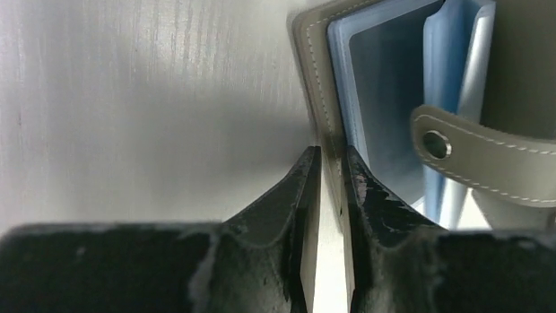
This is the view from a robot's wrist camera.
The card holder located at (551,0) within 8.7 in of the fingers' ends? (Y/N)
Y.
